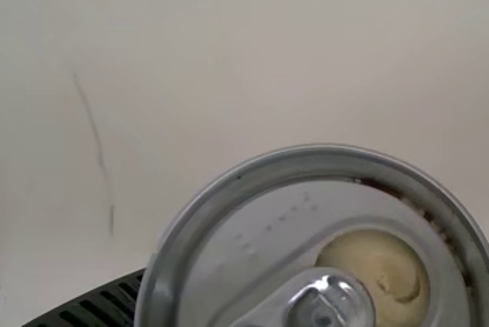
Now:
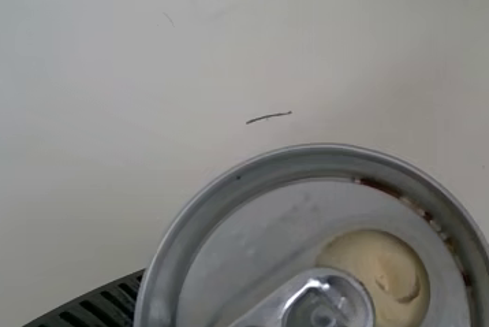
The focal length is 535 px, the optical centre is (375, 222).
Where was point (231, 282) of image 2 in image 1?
moved
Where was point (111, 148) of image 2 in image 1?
out of view
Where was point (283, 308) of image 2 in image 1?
moved
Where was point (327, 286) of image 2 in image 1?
moved
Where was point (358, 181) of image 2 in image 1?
moved
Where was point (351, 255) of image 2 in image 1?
moved
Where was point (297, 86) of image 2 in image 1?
out of view
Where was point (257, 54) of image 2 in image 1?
out of view
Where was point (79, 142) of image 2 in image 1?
out of view
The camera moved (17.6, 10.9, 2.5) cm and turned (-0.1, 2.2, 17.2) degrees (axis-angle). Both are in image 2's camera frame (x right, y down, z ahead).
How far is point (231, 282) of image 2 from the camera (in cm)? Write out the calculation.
Match in image 1: it moved, so can't triangulate
Depth by eye: about 9.1 cm
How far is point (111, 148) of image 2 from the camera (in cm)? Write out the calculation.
Match in image 1: out of view, so can't triangulate
Depth by eye: about 25.0 cm
